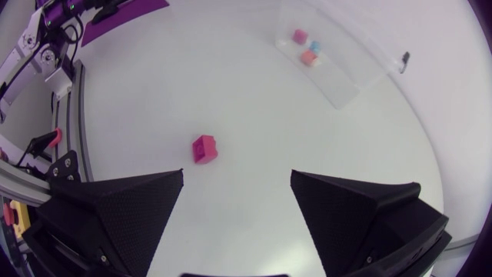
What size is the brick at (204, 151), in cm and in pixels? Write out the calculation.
True span ≈ 3.7 cm
Edges: (201, 136), (207, 162)
Span in the image = √((207 − 201)² + (162 − 136)²) = 27 px
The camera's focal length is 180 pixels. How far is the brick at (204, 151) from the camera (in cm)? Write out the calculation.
Distance from the camera = focal length × true span / span in the image = 180 × 3.7 / 27 = 24.7 cm
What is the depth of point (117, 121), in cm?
26.4
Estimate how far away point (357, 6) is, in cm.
42.0
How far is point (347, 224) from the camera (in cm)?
5.5
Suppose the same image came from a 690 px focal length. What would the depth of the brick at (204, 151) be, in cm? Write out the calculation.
Distance from the camera = focal length × true span / span in the image = 690 × 3.7 / 27 = 94.6 cm
